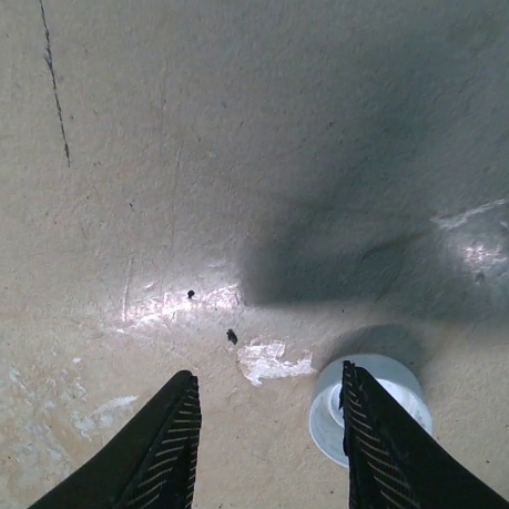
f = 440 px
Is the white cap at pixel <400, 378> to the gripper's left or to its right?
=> right
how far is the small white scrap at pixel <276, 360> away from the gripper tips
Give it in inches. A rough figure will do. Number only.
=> 1
